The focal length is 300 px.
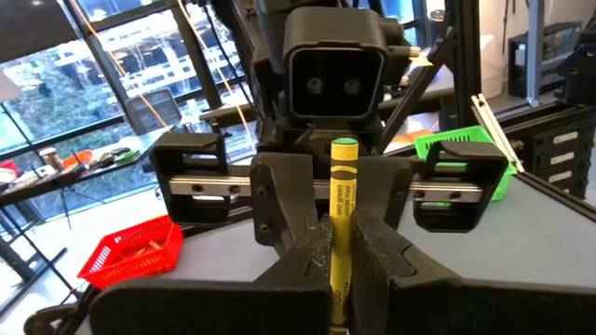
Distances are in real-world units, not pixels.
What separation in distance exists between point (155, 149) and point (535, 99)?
2962mm

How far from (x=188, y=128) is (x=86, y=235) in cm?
136.8

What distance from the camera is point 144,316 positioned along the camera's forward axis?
0.036 meters

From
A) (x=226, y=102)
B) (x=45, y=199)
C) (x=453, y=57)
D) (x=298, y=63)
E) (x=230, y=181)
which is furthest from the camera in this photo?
(x=45, y=199)

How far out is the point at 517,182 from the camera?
465mm

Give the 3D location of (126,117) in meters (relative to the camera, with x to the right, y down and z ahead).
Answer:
(-1.744, -0.526, 2.988)

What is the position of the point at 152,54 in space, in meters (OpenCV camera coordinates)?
(-1.427, -1.115, 2.874)

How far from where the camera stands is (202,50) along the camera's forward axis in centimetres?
94.4

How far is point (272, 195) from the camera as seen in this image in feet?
0.491

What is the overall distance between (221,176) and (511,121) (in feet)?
2.132

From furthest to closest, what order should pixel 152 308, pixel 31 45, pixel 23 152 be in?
pixel 23 152
pixel 31 45
pixel 152 308

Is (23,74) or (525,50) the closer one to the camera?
(525,50)

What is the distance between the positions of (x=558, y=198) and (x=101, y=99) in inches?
138.51

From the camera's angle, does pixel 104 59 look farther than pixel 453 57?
Yes

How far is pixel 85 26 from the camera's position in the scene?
271.5 cm

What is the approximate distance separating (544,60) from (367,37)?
2937 mm

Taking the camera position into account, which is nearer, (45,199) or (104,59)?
(104,59)

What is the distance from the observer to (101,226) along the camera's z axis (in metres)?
2.829

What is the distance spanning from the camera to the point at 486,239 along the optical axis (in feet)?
1.259

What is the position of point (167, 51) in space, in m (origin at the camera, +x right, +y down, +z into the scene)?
(-1.289, -1.146, 2.887)

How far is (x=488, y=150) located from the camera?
0.154 m

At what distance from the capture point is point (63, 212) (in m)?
3.275

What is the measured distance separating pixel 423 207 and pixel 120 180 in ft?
12.090
